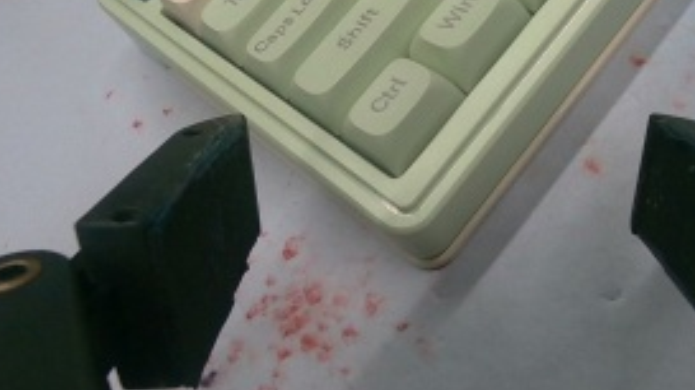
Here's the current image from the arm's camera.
I need the width of the Ctrl key at (403, 108). Report lengths in mm.
22

For this image, determine the depth of the keyboard. Report lengths in mm.
121

